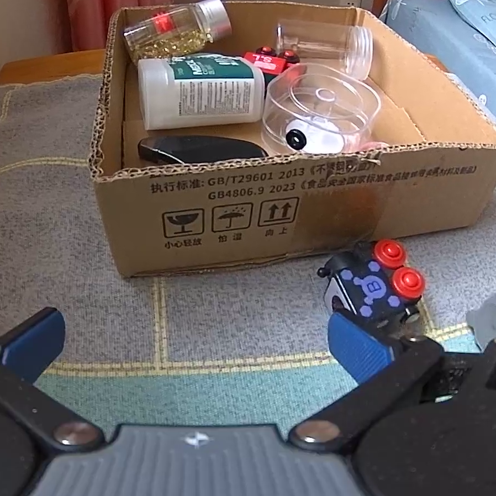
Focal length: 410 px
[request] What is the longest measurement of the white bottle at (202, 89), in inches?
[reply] 3.3 inches end to end.
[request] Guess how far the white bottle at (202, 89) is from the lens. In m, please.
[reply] I'd estimate 0.263 meters.
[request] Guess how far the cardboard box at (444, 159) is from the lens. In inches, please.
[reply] The depth is 7.7 inches.
